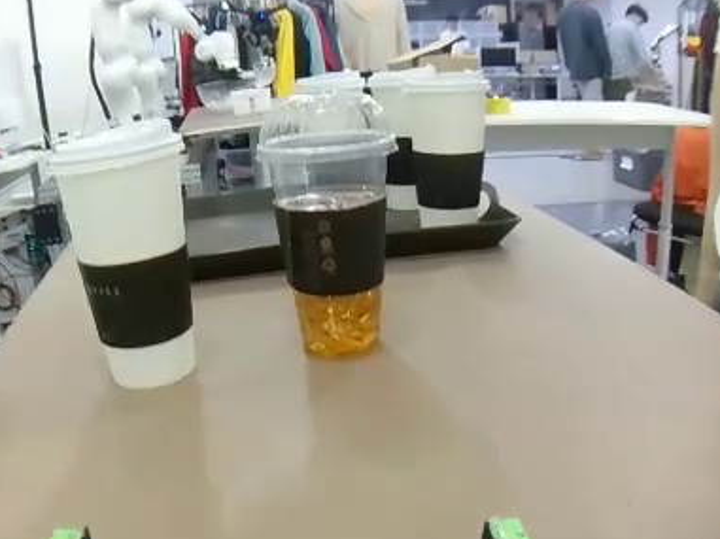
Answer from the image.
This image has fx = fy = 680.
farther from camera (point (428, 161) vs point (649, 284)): point (428, 161)
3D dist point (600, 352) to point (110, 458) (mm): 328
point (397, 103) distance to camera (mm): 790
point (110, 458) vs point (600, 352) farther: point (600, 352)
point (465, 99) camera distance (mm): 661
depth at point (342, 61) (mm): 4387
